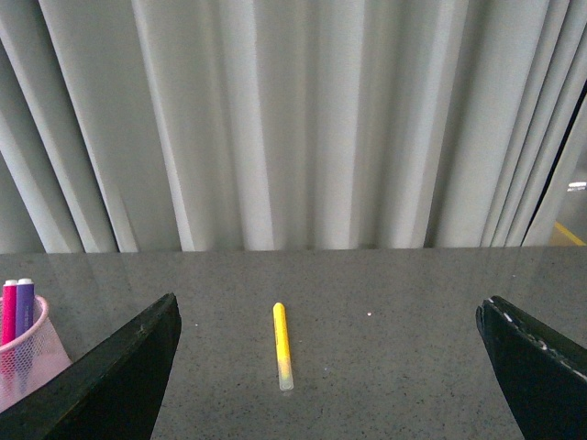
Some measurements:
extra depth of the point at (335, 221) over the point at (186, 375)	22.4 cm.
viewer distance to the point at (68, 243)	66.0 cm.
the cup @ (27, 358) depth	36.0 cm.
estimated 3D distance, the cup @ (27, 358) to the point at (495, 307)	43.0 cm.
